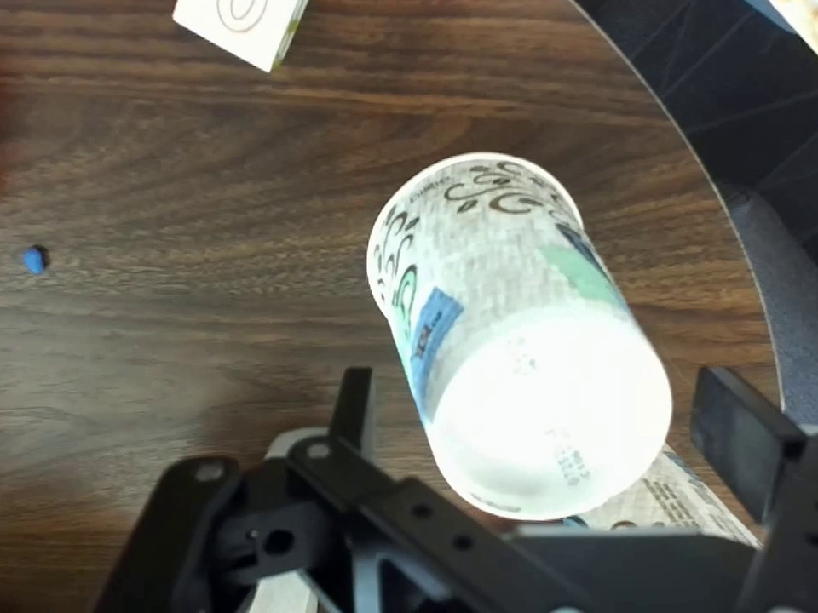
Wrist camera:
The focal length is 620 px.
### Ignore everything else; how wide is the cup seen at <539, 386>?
Something like 5.8 cm.

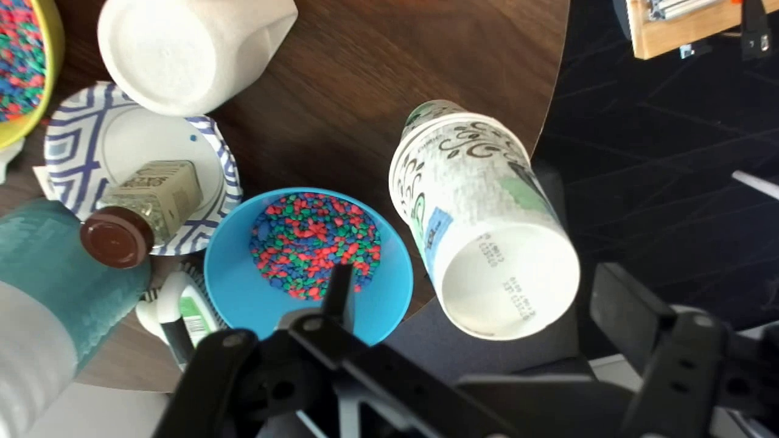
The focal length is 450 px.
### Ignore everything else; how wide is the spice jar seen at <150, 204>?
Something like 5.5 cm.

